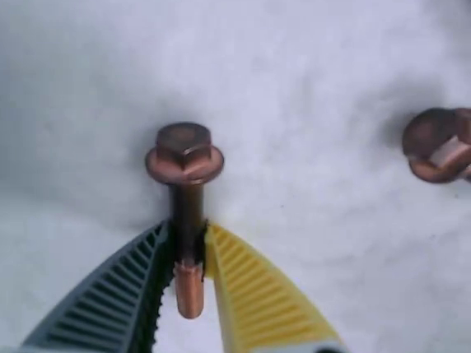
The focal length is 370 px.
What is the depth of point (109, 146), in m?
0.100
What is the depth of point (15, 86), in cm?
9.1
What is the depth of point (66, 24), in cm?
8.2
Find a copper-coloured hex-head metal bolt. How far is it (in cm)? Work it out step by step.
Position in the image: (436, 137)
Opposite edges: (436, 108), (436, 183)
Span in pixels = 183 - 108 = 75 px
Physical span ~ 1.8 cm
Depth = focal length * physical span / span in pixels = 370 * 1.8 / 75 = 8.9 cm
